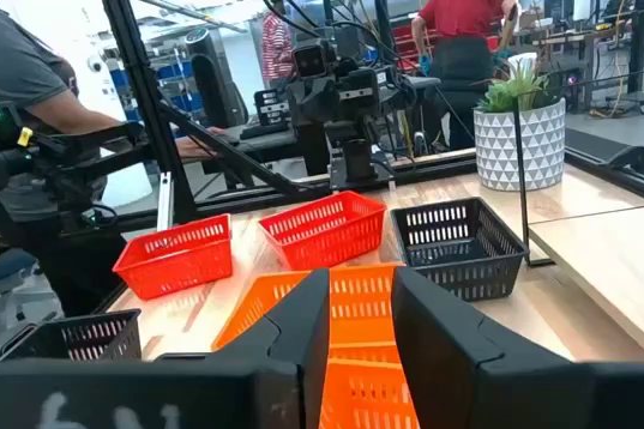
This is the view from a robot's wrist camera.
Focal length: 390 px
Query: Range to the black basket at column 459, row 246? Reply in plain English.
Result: As far as I can tell, the black basket at column 459, row 246 is 462 millimetres from the camera.
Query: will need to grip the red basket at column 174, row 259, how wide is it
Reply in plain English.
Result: Side to side, the width of the red basket at column 174, row 259 is about 146 millimetres.
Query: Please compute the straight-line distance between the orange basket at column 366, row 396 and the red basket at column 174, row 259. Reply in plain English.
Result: The segment joining the orange basket at column 366, row 396 and the red basket at column 174, row 259 has a length of 342 millimetres.
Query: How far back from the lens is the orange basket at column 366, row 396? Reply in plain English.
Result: The image puts the orange basket at column 366, row 396 at a depth of 259 millimetres.
